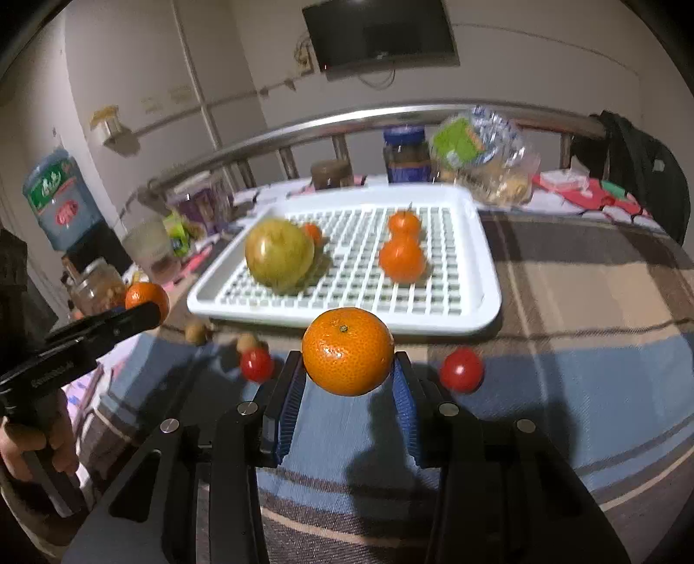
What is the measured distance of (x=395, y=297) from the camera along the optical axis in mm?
238

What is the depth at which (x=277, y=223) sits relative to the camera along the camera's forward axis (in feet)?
0.83

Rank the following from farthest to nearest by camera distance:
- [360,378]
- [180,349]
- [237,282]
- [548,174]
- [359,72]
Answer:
1. [359,72]
2. [548,174]
3. [237,282]
4. [180,349]
5. [360,378]

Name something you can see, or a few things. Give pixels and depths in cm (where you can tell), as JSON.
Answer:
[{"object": "big fruit", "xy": [279, 253], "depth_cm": 24.2}, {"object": "blanket", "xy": [586, 347]}, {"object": "tray", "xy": [488, 277], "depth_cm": 19.8}]

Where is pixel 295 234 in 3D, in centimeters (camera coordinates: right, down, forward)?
(-4.8, -5.4, 25.5)

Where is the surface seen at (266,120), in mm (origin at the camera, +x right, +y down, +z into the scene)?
(-536, -1148, 1495)

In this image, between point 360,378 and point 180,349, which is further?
point 180,349

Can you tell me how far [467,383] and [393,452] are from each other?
67mm

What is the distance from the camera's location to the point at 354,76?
3.882 feet

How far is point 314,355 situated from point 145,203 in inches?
43.67

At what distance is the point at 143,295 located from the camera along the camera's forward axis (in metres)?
0.15

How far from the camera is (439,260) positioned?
0.26 meters

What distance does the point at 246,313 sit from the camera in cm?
22.8

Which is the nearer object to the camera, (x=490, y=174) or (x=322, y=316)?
(x=322, y=316)

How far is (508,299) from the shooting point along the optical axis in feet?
0.71

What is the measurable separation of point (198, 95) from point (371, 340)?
150.6 cm

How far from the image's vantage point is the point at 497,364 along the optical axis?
6.94 inches

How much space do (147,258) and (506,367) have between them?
51.0 centimetres
